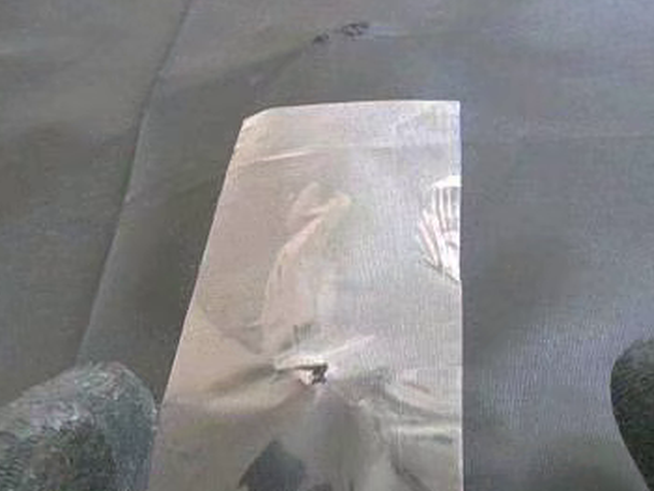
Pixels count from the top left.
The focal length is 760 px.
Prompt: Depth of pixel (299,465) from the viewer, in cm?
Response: 10.5 centimeters

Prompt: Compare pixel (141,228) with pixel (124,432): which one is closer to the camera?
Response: pixel (124,432)

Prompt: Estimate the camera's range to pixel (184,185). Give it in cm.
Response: 17.6 centimeters

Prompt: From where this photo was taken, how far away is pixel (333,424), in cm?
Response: 10.8 centimeters

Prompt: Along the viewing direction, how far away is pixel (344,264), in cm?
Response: 13.6 centimeters

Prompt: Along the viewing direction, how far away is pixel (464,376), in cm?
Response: 11.7 centimeters

